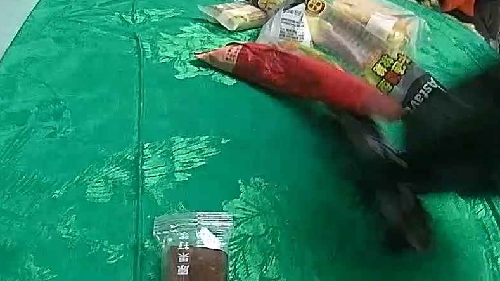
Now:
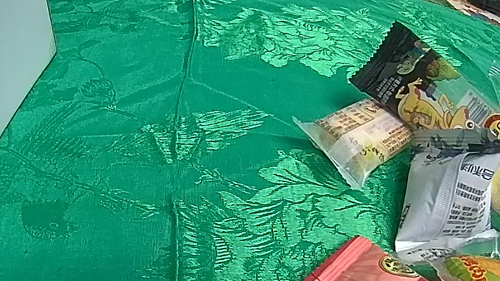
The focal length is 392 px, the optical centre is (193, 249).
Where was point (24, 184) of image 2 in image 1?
[54, 30]
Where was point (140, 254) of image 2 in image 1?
[124, 46]
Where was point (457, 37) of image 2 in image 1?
out of view
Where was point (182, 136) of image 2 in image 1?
[138, 15]
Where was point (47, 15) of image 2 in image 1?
out of view
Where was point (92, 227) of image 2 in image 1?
[98, 40]
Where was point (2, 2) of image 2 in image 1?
out of view
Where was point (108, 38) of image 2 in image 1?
out of view
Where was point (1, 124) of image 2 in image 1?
[31, 11]
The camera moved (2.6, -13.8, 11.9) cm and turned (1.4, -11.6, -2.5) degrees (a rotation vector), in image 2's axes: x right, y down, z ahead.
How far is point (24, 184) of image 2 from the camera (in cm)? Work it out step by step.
Match in image 1: (54, 30)
Lens distortion: too large to triangulate
Depth by eye ≈ 15.6 cm
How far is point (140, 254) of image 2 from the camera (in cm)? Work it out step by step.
Match in image 1: (124, 46)
Lens distortion: too large to triangulate
Depth by eye ≈ 13.3 cm
